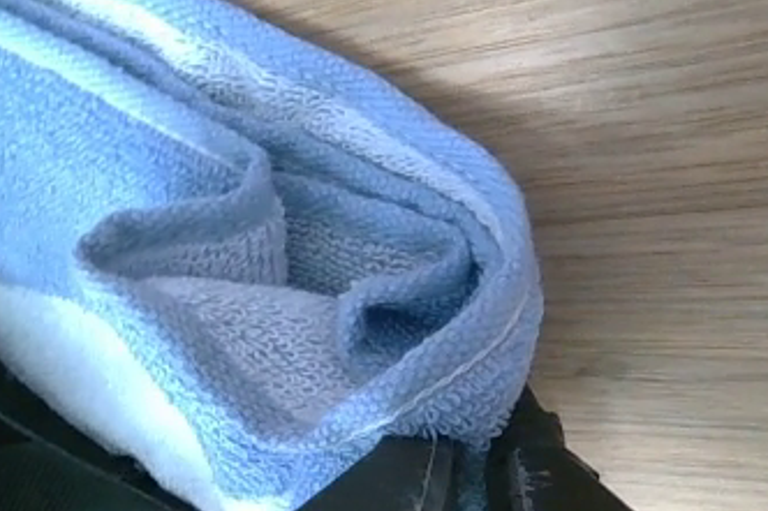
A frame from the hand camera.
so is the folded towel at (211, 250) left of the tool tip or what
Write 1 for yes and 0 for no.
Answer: 1
